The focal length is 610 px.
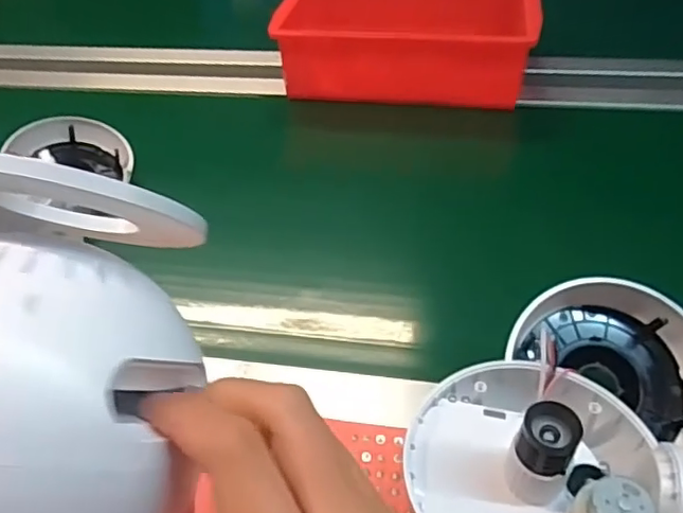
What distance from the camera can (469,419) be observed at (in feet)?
1.025

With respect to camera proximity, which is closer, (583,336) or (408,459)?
(408,459)

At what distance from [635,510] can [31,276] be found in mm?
239

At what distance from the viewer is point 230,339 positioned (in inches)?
18.19

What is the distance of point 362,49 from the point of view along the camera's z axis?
716 millimetres

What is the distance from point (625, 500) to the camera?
250mm

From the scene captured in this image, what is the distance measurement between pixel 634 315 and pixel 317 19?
52.0 centimetres

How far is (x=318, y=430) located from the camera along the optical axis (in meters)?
0.172

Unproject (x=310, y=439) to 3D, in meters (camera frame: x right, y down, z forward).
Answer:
(-0.009, 0.051, 0.169)

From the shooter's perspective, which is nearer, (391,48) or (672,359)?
(672,359)

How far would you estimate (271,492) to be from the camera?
0.505 feet

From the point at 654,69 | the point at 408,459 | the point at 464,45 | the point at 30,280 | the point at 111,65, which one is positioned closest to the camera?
the point at 30,280

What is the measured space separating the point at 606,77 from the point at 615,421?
87.5cm

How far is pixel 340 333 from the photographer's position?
0.469 m

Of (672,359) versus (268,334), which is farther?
(268,334)

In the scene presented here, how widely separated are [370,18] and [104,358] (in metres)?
0.670

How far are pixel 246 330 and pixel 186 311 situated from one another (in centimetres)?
5.3

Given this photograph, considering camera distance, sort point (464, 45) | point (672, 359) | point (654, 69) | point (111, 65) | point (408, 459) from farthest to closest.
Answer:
point (654, 69) → point (111, 65) → point (464, 45) → point (672, 359) → point (408, 459)

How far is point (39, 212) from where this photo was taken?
0.696 ft

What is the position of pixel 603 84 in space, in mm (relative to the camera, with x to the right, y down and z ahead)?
(442, -291, 1044)

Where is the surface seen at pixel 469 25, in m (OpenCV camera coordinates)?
(0.153, -0.276, 0.735)

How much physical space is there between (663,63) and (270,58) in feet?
2.048

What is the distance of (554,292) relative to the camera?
1.238 feet
